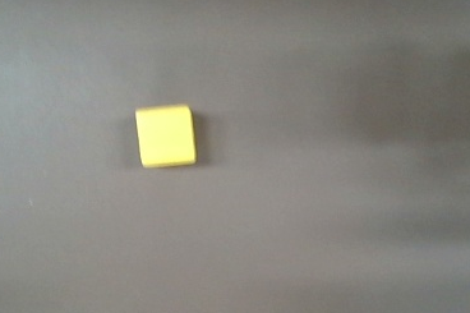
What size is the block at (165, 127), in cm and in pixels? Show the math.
Real span ≈ 5.4 cm
Edges: (163, 106), (169, 166)
Span in the image = √((169 − 163)² + (166 − 106)²) = 60 px
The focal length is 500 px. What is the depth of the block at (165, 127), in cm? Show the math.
Distance = focal length × real span / span in the image = 500 × 5.4 / 60 = 45.0 cm
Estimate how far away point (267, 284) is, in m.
0.52
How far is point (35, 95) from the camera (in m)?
0.50
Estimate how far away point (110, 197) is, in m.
0.51
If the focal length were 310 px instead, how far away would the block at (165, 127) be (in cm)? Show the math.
Distance = focal length × real span / span in the image = 310 × 5.4 / 60 = 27.9 cm
